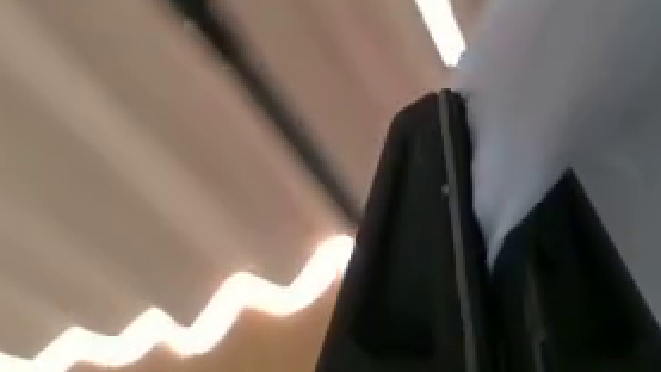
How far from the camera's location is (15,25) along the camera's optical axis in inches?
33.14

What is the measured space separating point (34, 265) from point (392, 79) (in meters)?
0.618

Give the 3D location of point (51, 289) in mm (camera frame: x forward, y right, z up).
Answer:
(1248, -424, -158)

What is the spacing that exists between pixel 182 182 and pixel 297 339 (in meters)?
0.339

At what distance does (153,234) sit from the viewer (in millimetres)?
1151

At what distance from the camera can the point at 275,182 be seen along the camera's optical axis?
3.544 ft

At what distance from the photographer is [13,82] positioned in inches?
35.87

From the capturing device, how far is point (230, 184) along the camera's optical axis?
3.512ft

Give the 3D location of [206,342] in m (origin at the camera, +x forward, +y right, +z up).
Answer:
(1.317, -0.200, -0.255)

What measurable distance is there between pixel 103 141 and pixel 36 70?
0.433 ft

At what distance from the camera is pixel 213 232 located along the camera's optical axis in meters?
1.160

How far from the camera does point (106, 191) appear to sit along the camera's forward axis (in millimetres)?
1069

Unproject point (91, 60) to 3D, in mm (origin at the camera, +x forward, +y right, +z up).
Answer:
(878, -259, 139)

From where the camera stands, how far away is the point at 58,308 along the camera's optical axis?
1.296m

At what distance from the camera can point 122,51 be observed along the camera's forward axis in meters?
0.870

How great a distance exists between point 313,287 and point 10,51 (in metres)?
0.587
